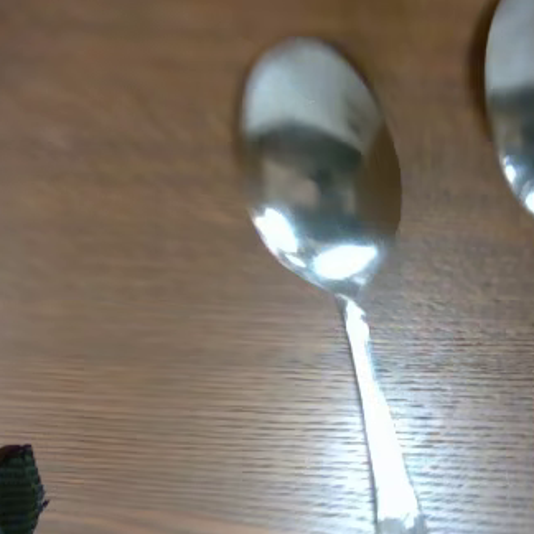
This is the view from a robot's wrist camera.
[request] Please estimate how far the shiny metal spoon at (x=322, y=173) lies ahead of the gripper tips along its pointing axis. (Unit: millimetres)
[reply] 75 mm forward.
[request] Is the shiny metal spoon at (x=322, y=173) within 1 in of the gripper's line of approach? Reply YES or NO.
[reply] NO
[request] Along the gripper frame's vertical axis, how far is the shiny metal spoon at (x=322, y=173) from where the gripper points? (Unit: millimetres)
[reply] 36 mm up.
